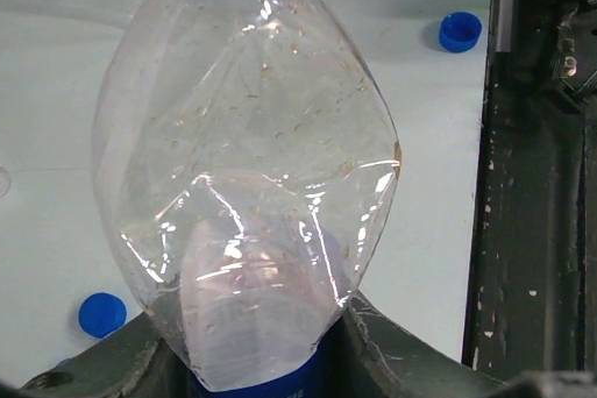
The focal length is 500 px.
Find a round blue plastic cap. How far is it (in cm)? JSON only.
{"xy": [460, 33], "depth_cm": 38.5}
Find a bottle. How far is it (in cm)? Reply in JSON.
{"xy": [247, 149], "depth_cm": 9.0}
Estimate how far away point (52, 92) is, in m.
0.43
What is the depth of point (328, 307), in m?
0.10
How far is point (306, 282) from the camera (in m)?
0.09
